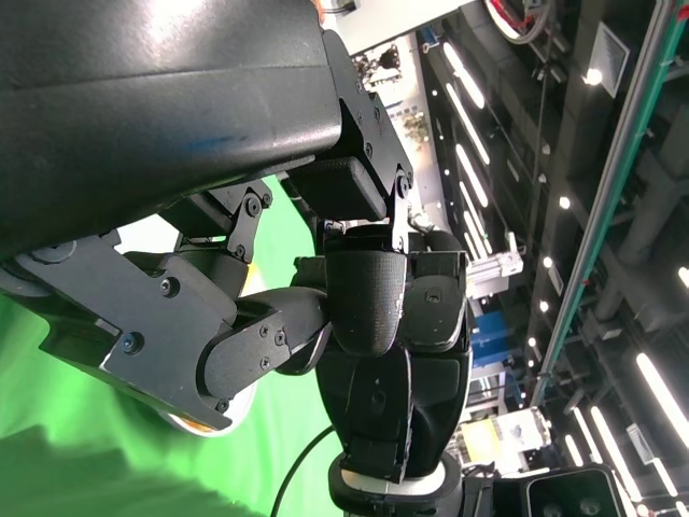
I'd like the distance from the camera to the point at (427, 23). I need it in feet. 3.9ft
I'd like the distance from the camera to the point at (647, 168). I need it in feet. 9.2ft
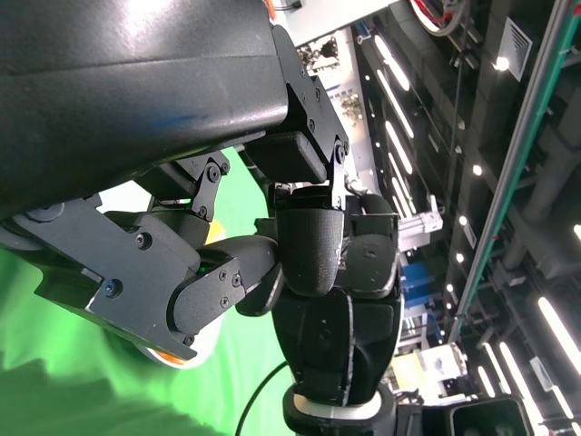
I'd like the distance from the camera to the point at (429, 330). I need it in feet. 17.0ft
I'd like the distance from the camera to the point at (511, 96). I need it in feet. 10.4ft
